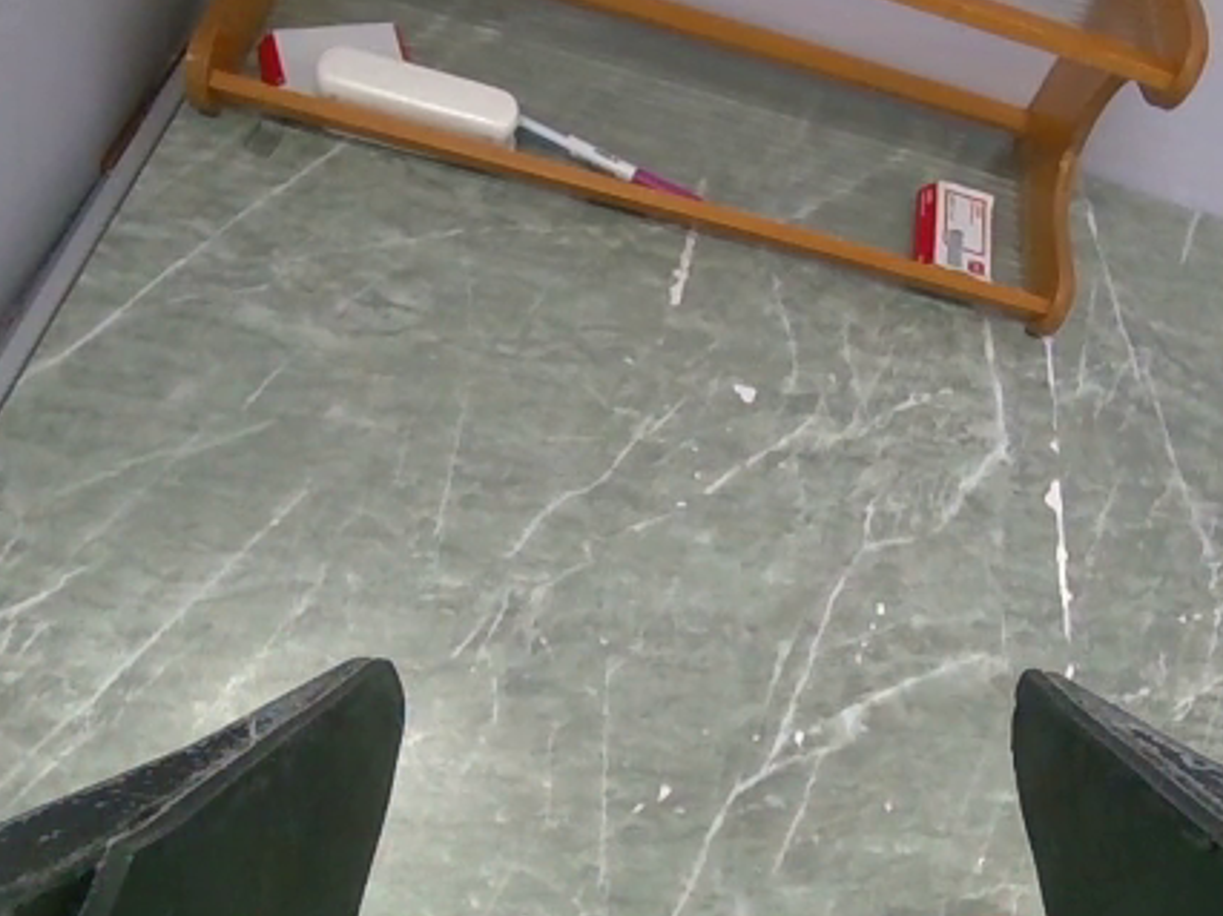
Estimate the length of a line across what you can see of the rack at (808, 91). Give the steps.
Real size ~ 50.7 cm
Edges: (188, 91), (1187, 91)
Size in pixels = 1187 - 188 = 999 px
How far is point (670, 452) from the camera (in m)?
0.558
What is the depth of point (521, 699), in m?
0.474
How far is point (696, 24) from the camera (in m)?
0.710
